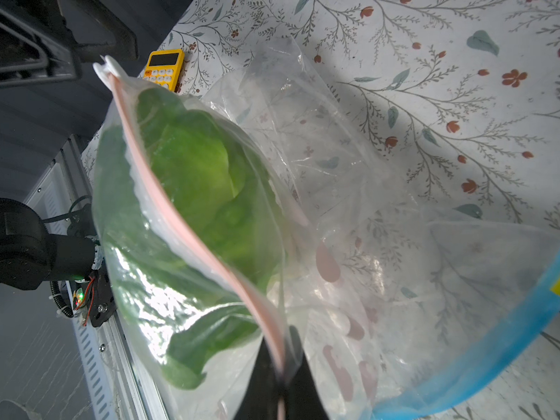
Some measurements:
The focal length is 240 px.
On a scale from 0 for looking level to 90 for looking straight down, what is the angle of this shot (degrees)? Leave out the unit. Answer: 62
